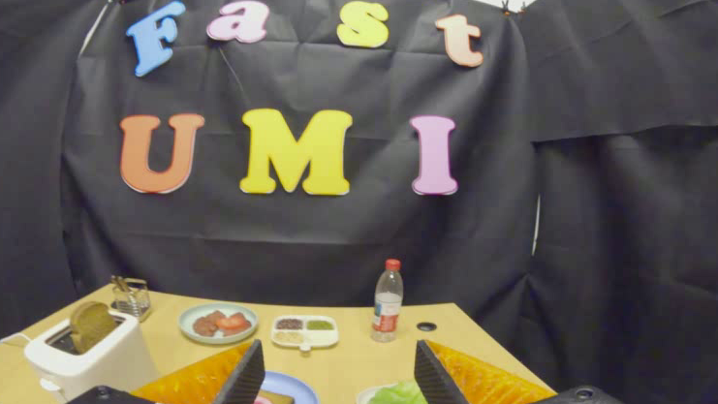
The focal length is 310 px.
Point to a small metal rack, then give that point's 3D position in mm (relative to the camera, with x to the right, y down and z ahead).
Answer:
[132,296], at (-565, 269, 589)

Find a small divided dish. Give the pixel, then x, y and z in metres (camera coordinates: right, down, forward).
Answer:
(304, 330), at (-0.130, 0.356, 0.686)

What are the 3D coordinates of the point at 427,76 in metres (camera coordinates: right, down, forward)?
(0.248, -0.518, 1.017)

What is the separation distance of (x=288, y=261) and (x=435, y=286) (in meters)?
0.534

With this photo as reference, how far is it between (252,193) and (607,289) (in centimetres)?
116.6

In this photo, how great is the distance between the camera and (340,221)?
1.017 meters

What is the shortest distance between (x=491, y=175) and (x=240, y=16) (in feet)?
3.779

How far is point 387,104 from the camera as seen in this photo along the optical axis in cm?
102.0

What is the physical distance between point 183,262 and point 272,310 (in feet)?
1.270

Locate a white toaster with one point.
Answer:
[94,357]

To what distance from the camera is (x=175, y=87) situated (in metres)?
0.900

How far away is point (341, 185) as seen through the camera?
1.016 metres

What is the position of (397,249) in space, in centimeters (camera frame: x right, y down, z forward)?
(13.2, 18.5, 104.8)

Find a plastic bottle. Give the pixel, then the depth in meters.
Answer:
(388, 301), 0.667 meters

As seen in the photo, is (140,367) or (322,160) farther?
(322,160)

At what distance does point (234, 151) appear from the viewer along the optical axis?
0.958 m

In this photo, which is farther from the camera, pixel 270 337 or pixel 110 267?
pixel 110 267

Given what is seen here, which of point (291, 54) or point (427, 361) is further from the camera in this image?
point (291, 54)

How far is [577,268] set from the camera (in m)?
0.791

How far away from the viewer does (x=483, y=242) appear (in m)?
1.053

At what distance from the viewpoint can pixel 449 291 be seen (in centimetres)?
107.5
